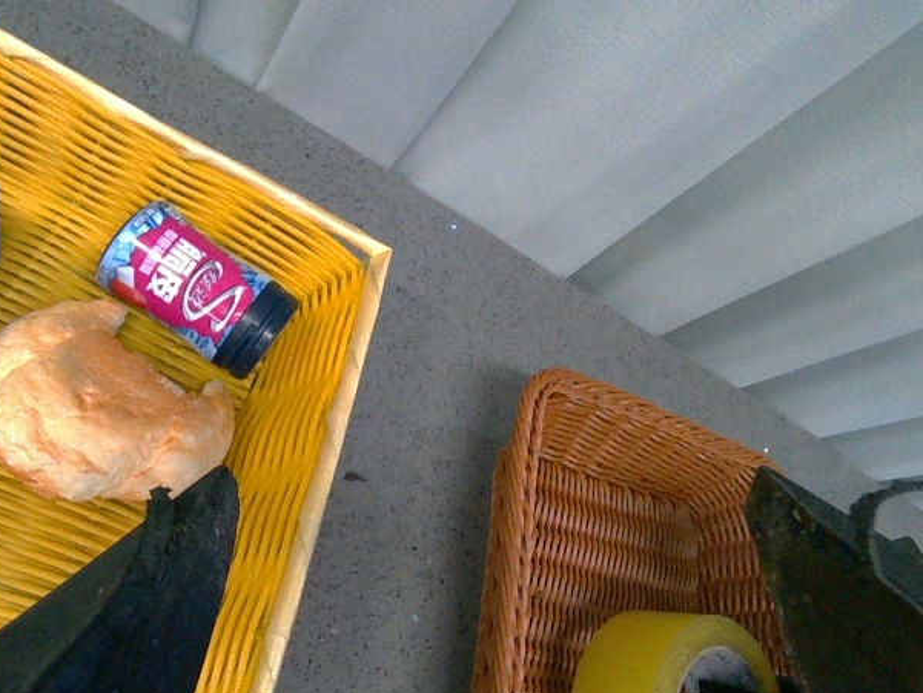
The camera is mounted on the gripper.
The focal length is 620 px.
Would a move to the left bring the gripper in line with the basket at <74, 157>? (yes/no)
yes
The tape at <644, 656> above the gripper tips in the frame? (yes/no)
no
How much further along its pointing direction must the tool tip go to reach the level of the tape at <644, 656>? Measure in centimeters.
about 12.2 centimeters
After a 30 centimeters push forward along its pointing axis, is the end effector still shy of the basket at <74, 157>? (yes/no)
no
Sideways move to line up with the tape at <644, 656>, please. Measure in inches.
right 4.0 inches
